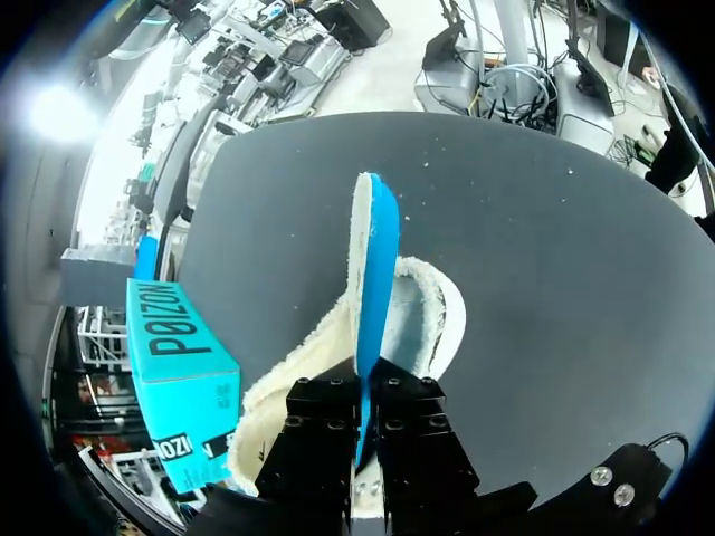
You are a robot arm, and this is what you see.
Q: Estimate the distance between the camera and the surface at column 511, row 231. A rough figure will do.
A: 145 millimetres
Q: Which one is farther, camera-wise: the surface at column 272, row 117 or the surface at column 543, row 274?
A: the surface at column 272, row 117
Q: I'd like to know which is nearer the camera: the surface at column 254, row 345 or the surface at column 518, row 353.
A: the surface at column 518, row 353
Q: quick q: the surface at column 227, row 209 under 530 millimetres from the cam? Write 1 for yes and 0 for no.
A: 1
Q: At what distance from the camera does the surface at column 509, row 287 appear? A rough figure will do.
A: 143 millimetres
